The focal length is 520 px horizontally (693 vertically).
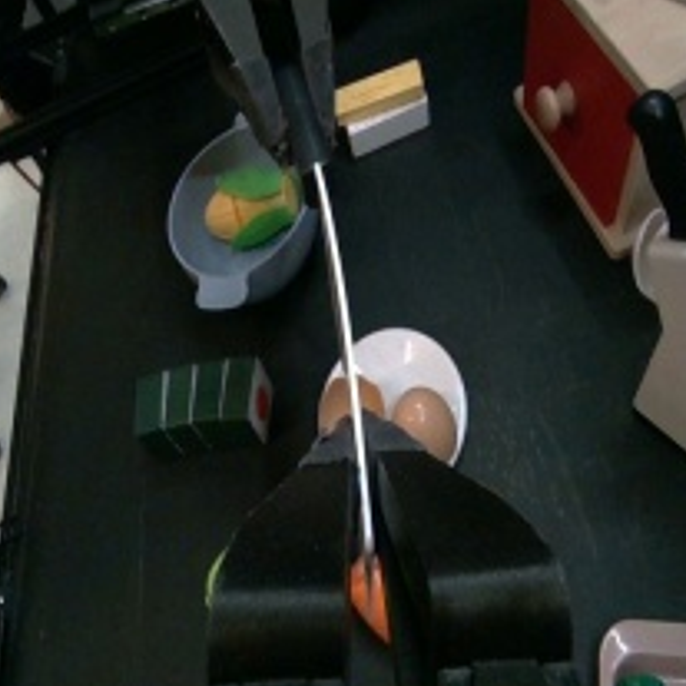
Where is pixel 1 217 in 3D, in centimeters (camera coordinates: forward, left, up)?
(222.7, 148.4, 41.0)

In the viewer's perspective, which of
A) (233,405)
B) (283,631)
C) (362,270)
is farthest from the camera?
(362,270)

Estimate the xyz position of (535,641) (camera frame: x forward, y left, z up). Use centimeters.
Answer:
(7.2, -2.7, -3.1)

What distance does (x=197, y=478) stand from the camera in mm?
383

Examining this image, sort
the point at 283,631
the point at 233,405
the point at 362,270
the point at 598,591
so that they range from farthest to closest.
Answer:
the point at 362,270, the point at 233,405, the point at 598,591, the point at 283,631

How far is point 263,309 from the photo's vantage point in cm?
43.8

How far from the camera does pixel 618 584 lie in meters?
0.293

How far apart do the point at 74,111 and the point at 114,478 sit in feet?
1.295

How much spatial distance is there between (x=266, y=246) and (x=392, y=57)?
219 mm

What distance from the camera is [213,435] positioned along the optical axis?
0.371 m

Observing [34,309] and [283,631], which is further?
[34,309]

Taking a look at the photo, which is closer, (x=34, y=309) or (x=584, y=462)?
(x=584, y=462)

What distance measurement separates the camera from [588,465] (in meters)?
0.326

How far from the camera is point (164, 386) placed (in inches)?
14.83

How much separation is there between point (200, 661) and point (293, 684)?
0.294 meters

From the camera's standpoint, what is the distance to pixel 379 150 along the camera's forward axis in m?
0.491

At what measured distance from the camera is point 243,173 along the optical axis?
449 mm

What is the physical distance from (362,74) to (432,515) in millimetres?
516

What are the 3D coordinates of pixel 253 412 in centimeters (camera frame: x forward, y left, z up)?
(35.8, 6.2, -3.6)

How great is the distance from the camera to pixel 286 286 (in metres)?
0.443

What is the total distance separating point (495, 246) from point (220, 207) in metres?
0.229

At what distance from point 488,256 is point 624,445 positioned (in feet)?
0.476
